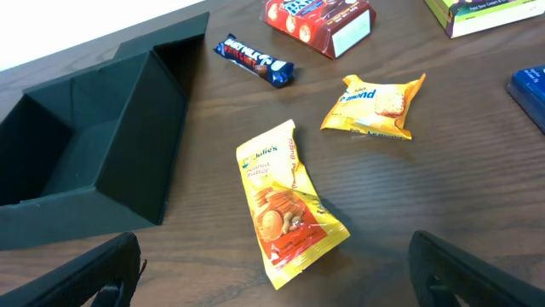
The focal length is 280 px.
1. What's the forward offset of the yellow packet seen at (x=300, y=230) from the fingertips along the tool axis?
The yellow packet seen at (x=300, y=230) is 8.1 centimeters ahead.
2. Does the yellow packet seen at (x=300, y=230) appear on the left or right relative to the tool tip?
Looks like right.
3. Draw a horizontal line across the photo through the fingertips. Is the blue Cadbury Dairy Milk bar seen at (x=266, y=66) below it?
No.
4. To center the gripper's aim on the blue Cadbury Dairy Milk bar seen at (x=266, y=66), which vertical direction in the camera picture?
Up, in the image.
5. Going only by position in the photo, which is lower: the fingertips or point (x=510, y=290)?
Point (x=510, y=290) is lower in the photo.
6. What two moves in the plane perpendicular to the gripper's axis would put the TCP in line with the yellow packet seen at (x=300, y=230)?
In gripper coordinates, pointing the fingers straight at the yellow packet seen at (x=300, y=230) calls for a shift of 2.1 centimeters right and 5.9 centimeters down.
